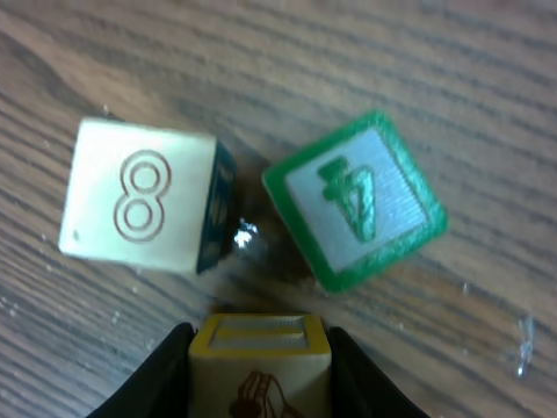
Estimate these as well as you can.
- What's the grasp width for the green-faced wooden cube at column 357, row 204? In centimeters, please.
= 2.9
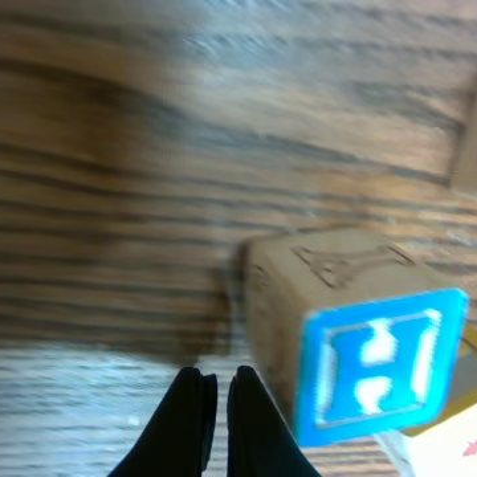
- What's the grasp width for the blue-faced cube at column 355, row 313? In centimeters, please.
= 4.2
